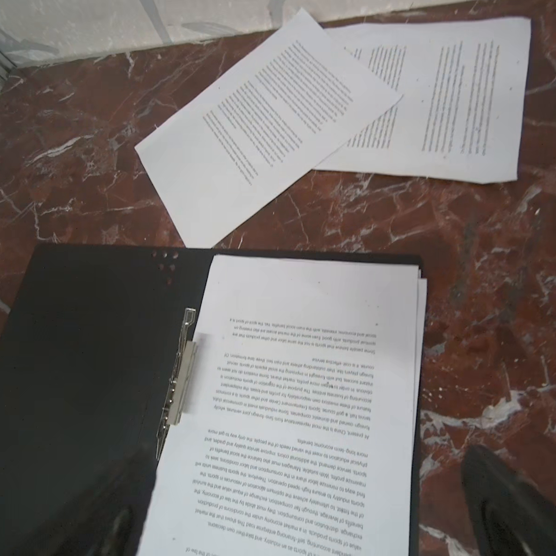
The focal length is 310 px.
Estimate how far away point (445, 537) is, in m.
0.223
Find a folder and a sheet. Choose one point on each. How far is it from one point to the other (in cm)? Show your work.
Folder: pixel (79, 396), depth ~ 33.1 cm
Sheet: pixel (293, 101), depth ~ 39.8 cm
Offset in the image plane ~ 39.7 cm
Depth offset = 39.8 - 33.1 = 6.7 cm
Straight-line distance = sqrt(offset in the image plane**2 + depth offset**2) = sqrt(39.7**2 + 6.7**2) = 40.3 cm
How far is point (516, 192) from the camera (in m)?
0.293
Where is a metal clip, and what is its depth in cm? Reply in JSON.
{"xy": [172, 408], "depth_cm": 27.9}
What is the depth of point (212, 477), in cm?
27.0
